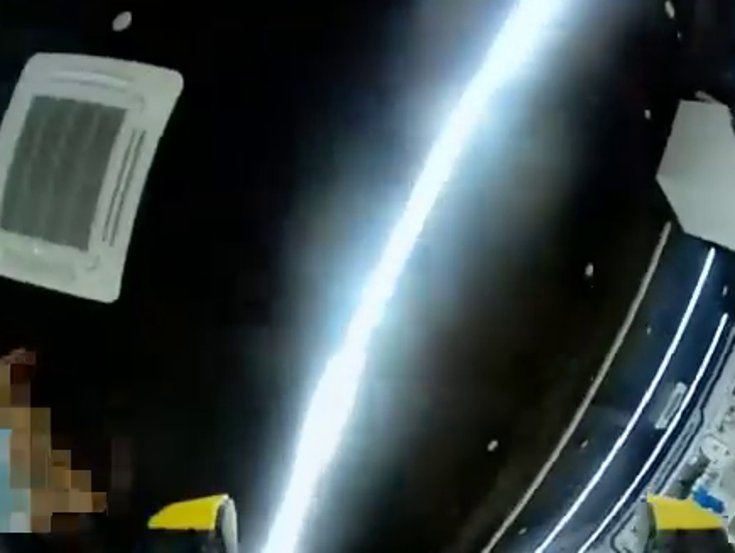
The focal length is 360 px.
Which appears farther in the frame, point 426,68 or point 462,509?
point 462,509

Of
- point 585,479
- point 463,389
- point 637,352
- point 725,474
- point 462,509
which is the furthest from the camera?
point 585,479

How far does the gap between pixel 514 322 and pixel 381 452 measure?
4.224 feet

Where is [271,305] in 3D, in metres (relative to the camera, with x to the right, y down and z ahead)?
(-0.462, 0.124, 1.651)

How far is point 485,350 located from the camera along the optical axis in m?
2.240

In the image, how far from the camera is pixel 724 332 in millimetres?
3983

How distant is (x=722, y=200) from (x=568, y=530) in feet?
16.813

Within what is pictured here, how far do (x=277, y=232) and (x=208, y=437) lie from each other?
3.775 feet

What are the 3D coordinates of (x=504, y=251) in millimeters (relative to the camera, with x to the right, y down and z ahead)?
(831, -174, 2070)

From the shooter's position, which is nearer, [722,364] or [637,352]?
[637,352]

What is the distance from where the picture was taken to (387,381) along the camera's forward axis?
2.051 meters

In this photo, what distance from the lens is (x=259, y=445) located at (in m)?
1.780

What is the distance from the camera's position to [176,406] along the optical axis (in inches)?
62.54

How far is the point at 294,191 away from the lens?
5.140ft

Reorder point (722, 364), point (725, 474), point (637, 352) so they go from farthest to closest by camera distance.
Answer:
1. point (722, 364)
2. point (637, 352)
3. point (725, 474)

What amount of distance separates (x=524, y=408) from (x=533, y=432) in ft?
1.271

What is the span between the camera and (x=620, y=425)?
3374mm

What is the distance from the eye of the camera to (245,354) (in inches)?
65.24

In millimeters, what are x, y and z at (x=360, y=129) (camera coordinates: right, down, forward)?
(-56, -699, 1587)

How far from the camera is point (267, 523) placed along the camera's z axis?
191.7cm

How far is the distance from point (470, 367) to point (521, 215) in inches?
41.68

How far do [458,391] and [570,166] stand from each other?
68.84 inches

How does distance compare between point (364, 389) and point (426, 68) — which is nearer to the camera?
point (426, 68)
